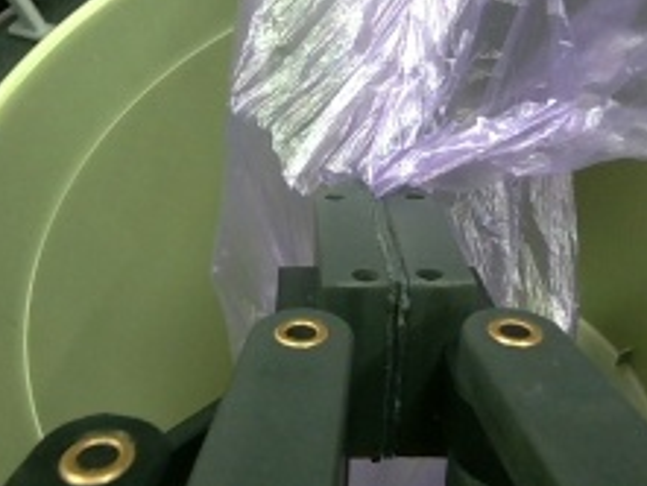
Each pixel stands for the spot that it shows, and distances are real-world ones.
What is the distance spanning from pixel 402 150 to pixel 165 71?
0.417 feet

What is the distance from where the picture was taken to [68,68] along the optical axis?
18.0cm

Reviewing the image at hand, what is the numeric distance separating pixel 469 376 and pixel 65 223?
0.466 ft

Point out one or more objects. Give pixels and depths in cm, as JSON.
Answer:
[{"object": "purple bag", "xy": [578, 7], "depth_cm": 11.1}]

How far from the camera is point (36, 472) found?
0.057 m

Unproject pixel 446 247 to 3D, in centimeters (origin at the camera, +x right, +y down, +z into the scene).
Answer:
(1.7, 0.1, 8.8)

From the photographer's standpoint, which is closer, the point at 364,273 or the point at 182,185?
the point at 364,273

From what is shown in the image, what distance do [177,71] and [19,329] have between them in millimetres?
98

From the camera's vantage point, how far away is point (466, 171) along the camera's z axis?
10.2cm

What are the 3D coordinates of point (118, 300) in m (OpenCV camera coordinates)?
(-0.063, 0.017, 0.195)

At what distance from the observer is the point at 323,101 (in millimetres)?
114

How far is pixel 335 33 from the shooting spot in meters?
0.119

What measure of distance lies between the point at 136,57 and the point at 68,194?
49 millimetres

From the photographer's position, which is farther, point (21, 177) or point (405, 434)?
point (21, 177)

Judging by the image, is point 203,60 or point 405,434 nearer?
point 405,434

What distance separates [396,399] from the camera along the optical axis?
86 millimetres

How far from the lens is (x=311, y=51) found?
4.71 inches

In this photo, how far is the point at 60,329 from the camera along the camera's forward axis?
0.555ft
